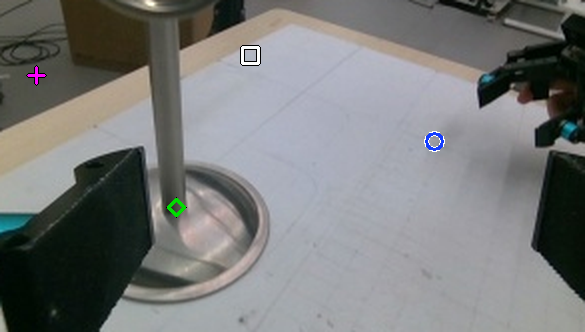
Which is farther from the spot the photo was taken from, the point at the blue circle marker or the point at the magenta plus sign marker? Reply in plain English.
The more distant is the point at the magenta plus sign marker.
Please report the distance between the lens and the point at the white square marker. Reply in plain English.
About 60.7cm.
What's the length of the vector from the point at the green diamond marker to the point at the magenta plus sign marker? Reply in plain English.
About 166.2cm, straight-line.
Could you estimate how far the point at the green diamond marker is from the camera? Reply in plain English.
33.6cm, roughly.
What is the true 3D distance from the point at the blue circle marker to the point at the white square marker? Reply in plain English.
28.1cm
